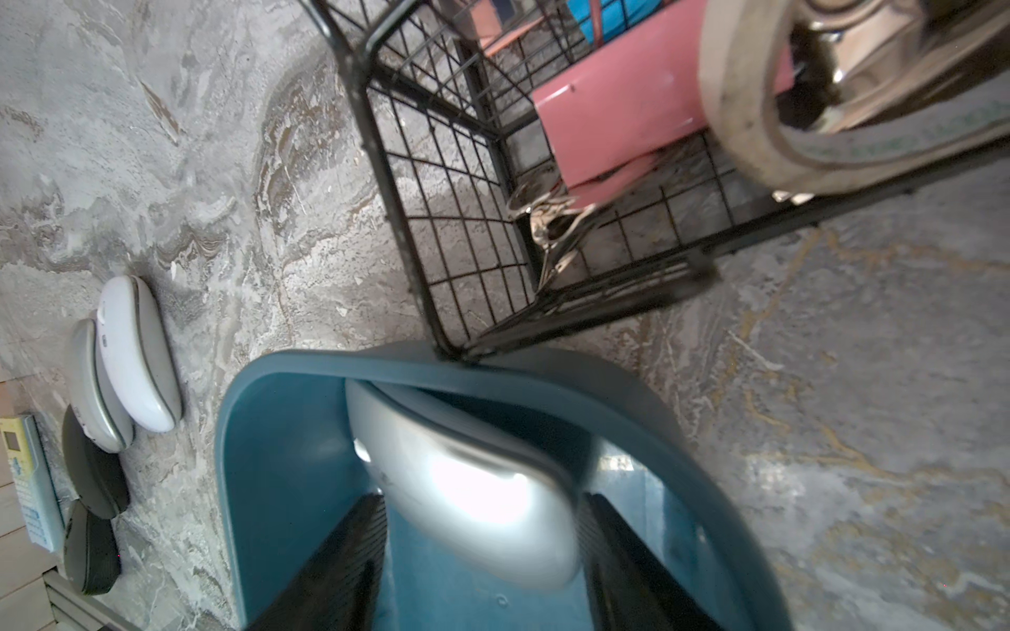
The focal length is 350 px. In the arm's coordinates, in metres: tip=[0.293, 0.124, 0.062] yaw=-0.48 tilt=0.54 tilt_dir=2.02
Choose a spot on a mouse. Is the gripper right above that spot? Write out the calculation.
Mouse: at (464, 464)
Where the gripper would land: (490, 506)
Error right in the image ≈ -0.008 m
Error up in the image ≈ 0.011 m
Image right, in the arm's axes = (cos(yaw), sin(yaw)) = (cos(-0.48), sin(-0.48)) = (0.887, -0.462)
Image up, in the arm's axes = (-sin(yaw), cos(yaw)) = (0.462, 0.887)
Move = error right * image right + error up * image up = -0.008 * (0.887, -0.462) + 0.011 * (0.462, 0.887) = (-0.002, 0.013) m
Target = tip + move = (0.293, 0.124) + (-0.002, 0.013) = (0.291, 0.137) m
Length of the move = sqrt((-0.002)^2 + 0.013^2) = 0.013 m
Lined up (within 0.02 m)? 0.013 < 0.02, so yes
